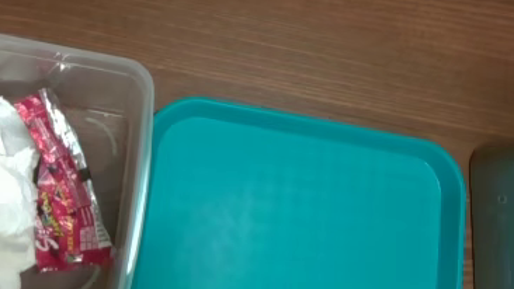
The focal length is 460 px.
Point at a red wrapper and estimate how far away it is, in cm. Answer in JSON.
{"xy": [73, 246], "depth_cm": 34.9}
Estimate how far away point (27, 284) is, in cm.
35.4
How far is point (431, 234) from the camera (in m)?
0.431
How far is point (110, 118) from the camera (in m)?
0.381
